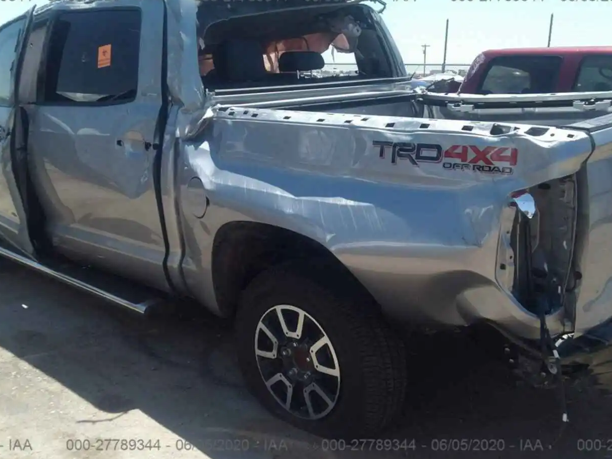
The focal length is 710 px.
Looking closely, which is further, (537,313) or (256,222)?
(256,222)

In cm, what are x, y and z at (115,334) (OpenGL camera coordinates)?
(-123, -68, -459)

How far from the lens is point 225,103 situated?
3717 mm

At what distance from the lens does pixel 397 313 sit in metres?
2.90

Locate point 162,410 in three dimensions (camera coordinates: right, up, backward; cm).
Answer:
(-74, -93, -363)

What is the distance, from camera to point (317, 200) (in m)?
2.91

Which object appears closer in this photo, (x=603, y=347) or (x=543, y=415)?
(x=603, y=347)

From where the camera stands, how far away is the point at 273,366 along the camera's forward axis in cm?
345

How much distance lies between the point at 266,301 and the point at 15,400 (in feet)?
4.99

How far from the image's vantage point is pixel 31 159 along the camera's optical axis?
4.65 metres

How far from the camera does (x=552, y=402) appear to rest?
368cm

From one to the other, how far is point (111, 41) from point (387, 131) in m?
2.11

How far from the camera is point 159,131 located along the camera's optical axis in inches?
145

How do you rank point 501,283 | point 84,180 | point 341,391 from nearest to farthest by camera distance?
point 501,283, point 341,391, point 84,180

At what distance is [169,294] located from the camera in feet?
13.4

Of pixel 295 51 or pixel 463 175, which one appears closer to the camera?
pixel 463 175

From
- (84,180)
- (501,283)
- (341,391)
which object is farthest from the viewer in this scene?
(84,180)

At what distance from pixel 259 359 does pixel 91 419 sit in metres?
0.91

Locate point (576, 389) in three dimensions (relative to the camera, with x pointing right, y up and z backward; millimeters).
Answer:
(1356, -801, -3537)

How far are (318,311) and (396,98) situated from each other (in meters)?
2.03

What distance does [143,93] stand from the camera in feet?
12.6

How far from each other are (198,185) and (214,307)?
2.15 feet

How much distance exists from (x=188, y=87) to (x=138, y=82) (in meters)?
0.39
